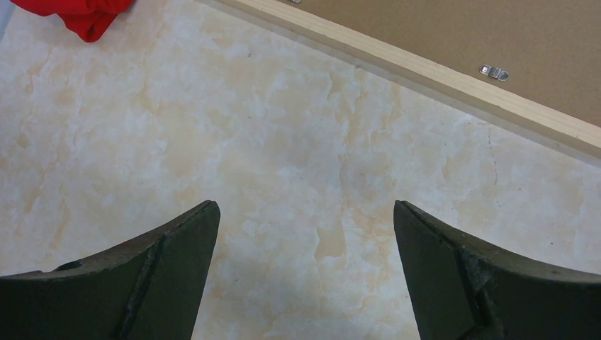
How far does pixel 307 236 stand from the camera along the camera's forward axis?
0.289m

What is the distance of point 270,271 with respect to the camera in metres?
0.293

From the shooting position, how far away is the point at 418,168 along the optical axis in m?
0.274

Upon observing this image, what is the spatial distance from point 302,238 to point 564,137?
9.47 inches

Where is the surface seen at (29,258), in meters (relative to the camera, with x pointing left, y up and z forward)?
(0.314, -0.101, 0.344)

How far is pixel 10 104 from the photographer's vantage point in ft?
1.180

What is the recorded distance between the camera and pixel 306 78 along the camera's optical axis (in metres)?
0.297

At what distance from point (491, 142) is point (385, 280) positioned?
0.153 meters

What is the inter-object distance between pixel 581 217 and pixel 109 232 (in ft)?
1.465

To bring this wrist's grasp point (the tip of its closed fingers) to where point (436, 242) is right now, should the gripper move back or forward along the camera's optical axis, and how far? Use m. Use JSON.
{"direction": "back", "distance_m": 0.048}

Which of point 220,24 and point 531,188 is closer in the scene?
point 531,188

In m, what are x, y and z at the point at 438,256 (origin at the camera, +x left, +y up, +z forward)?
(-0.043, -0.028, 0.100)

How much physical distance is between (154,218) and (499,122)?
343mm

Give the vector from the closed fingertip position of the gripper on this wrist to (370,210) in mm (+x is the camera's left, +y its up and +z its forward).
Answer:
(-59, -17, 131)

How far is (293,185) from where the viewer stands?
294 mm

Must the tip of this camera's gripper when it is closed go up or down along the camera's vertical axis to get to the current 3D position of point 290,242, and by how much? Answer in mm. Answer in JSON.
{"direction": "down", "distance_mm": 50}

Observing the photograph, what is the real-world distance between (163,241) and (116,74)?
1.044 ft

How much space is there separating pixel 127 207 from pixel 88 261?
0.278 metres

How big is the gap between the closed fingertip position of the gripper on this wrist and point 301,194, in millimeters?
143

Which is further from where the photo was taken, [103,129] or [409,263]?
[103,129]

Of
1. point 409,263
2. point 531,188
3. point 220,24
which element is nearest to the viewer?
point 409,263

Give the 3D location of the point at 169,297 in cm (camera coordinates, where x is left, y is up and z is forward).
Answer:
(4.4, -4.1, 9.8)

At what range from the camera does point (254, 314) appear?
29.4cm

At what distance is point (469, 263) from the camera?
0.265 feet

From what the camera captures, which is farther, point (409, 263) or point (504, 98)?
point (504, 98)

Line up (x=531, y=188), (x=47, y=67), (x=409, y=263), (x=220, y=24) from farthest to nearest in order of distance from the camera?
1. (x=47, y=67)
2. (x=220, y=24)
3. (x=531, y=188)
4. (x=409, y=263)

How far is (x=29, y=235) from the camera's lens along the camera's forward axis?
0.345 metres
